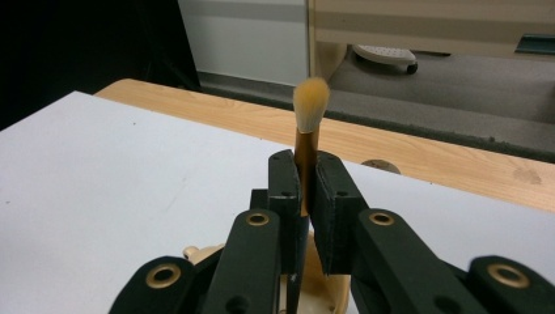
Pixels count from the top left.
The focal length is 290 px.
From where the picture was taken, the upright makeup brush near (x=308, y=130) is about 9cm away.
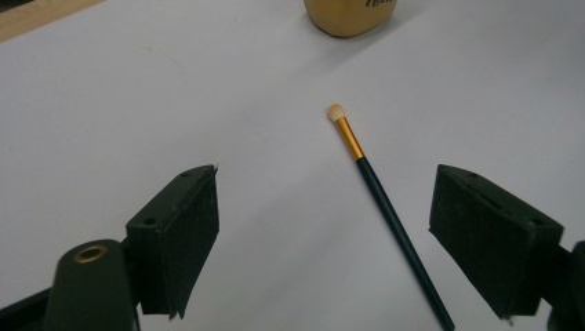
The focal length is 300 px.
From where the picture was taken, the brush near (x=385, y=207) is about 18cm away.
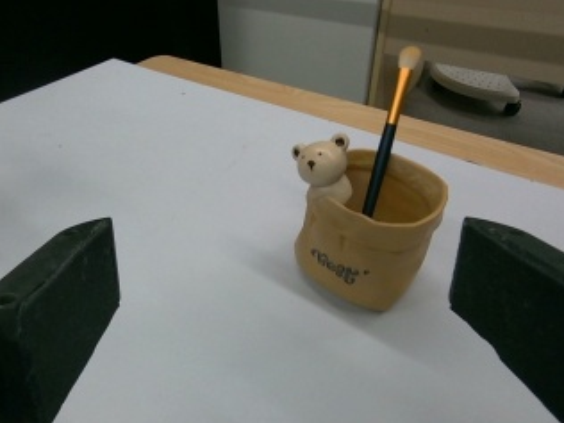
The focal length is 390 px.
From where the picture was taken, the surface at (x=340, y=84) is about 156cm away.
